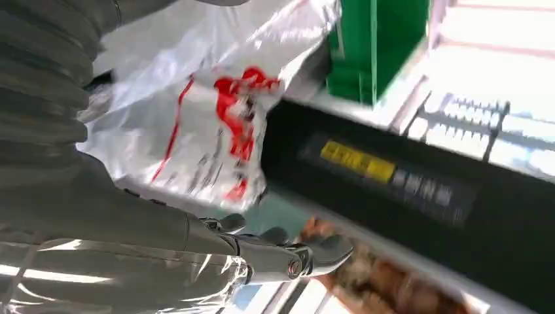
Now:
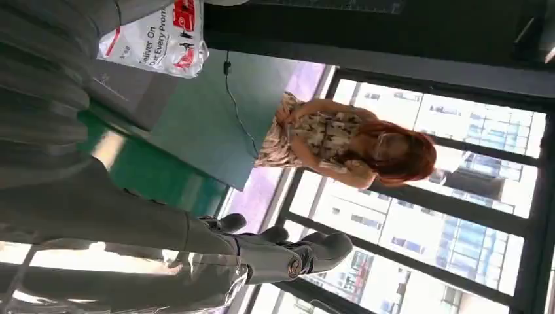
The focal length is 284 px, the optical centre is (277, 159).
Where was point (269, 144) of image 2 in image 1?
hidden
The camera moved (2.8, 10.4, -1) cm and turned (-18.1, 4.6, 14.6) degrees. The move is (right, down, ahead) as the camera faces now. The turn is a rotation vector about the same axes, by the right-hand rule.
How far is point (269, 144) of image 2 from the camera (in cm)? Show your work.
Match in image 1: hidden, so can't triangulate
Depth by eye ≈ 115.2 cm
